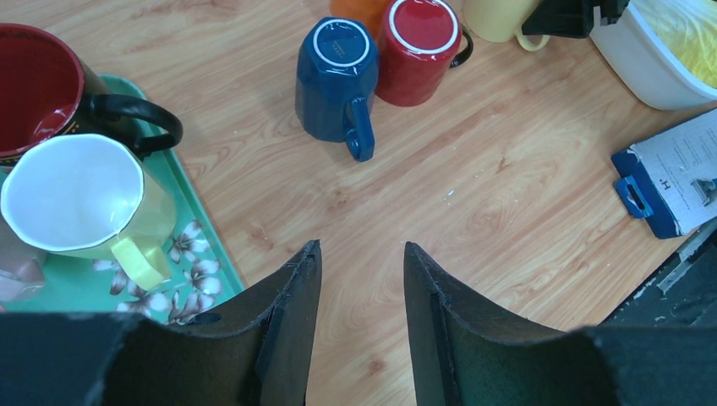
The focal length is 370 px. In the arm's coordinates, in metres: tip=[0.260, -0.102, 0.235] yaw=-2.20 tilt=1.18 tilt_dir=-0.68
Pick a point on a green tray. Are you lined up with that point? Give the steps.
Green tray: at (88, 287)
Going straight down, the gripper lands at: (335, 286)
Offset right in the picture ≈ -0.224 m
Offset up in the picture ≈ -0.005 m
Picture right, in the arm's axes = (cos(yaw), sin(yaw)) = (cos(-2.20), sin(-2.20)) = (-0.589, -0.808)
Picture up, in the arm's axes = (-sin(yaw), cos(yaw)) = (0.808, -0.589)
Move = offset right × picture right + offset up × picture up = -0.224 × (-0.589, -0.808) + (-0.005) × (0.808, -0.589) = (0.128, 0.184) m
New position = tip + move = (0.260, -0.102) + (0.128, 0.184) = (0.388, 0.082) m
Length of the move = √(0.128² + 0.184²) = 0.224 m
Lined up (within 0.02 m)? 0.224 ≥ 0.02, so no
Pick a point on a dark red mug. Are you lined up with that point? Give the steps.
Dark red mug: at (58, 101)
Going straight down, the gripper lands at: (335, 286)
Offset right in the picture ≈ -0.262 m
Offset up in the picture ≈ 0.159 m
Picture right, in the arm's axes = (cos(yaw), sin(yaw)) = (cos(-2.20), sin(-2.20)) = (-0.589, -0.808)
Picture up, in the arm's axes = (-sin(yaw), cos(yaw)) = (0.808, -0.589)
Move = offset right × picture right + offset up × picture up = -0.262 × (-0.589, -0.808) + 0.159 × (0.808, -0.589) = (0.283, 0.118) m
New position = tip + move = (0.260, -0.102) + (0.283, 0.118) = (0.543, 0.016) m
Length of the move = √(0.283² + 0.118²) = 0.307 m
Lined up (within 0.02 m)? 0.307 ≥ 0.02, so no
